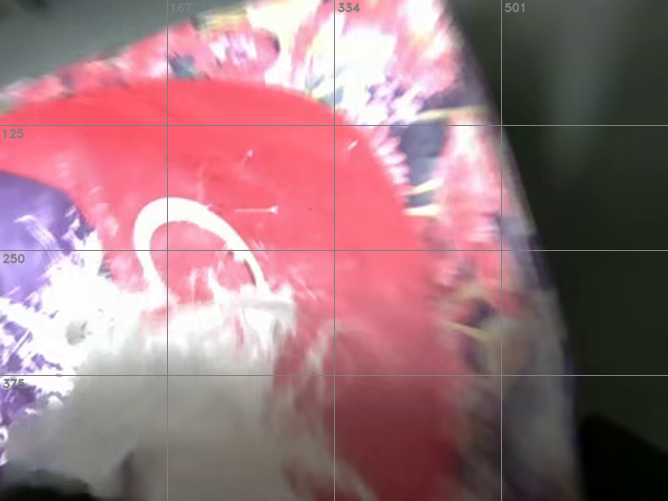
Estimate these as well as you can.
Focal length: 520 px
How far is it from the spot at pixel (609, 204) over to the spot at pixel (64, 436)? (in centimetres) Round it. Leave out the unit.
13
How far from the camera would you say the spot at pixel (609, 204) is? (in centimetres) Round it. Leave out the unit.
13
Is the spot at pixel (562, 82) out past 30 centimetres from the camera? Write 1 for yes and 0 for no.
0
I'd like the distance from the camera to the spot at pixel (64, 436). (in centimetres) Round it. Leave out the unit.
8
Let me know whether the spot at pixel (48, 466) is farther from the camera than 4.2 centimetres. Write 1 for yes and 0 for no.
1
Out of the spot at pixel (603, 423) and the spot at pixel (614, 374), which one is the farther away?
spot at pixel (614, 374)
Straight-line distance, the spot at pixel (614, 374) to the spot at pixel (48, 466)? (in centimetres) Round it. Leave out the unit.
12
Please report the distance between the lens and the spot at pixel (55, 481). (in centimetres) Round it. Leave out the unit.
7
